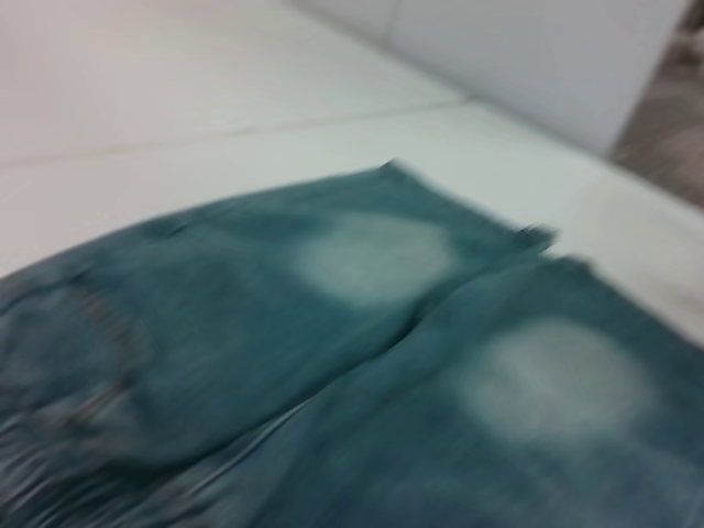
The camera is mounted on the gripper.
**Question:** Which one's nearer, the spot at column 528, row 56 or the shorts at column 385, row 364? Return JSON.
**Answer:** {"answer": "shorts"}

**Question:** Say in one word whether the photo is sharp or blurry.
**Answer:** Blurry

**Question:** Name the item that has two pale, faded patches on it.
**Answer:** A denim garment

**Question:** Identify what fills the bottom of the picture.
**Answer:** Blue denim clothing

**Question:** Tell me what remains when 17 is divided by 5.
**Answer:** Dividing 17 by 5 leaves a remainder of 2.

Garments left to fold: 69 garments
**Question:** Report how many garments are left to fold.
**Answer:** 69 garments

